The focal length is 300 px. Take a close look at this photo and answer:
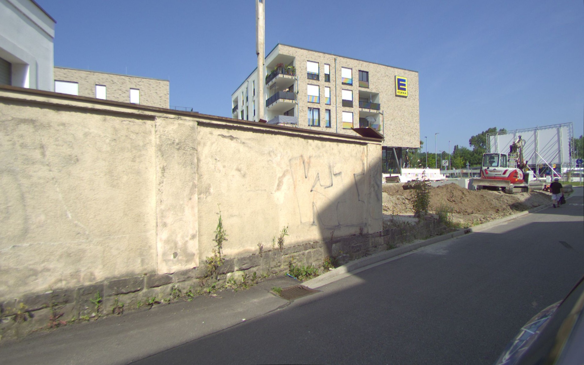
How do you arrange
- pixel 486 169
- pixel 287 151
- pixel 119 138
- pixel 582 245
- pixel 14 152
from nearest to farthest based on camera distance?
pixel 14 152, pixel 119 138, pixel 287 151, pixel 582 245, pixel 486 169

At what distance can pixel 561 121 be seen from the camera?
1035 inches

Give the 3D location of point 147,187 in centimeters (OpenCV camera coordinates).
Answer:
(-182, 11, 390)

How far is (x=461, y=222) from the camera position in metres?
10.5

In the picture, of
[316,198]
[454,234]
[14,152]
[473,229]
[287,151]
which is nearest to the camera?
[14,152]

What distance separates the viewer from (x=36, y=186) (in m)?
3.18

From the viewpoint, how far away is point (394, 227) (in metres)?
7.41

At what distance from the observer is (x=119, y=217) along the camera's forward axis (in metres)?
3.68

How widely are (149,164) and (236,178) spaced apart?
1294mm

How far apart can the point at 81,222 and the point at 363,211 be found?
5219mm

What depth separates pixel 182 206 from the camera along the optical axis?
412 centimetres

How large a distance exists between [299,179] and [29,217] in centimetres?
379

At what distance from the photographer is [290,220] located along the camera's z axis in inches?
212

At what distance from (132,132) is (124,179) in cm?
57

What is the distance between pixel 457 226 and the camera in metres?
10.2

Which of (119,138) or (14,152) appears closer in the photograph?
(14,152)

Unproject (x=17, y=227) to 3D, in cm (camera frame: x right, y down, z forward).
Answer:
(-277, 47, 309)

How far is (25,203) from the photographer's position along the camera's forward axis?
3.13 metres

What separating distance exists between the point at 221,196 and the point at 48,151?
2125 millimetres

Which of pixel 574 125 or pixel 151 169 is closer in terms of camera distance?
pixel 151 169

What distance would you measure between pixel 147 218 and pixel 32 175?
124 cm

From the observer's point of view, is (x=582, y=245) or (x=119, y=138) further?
(x=582, y=245)

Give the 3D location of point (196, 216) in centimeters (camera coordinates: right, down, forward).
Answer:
(-128, 50, 424)
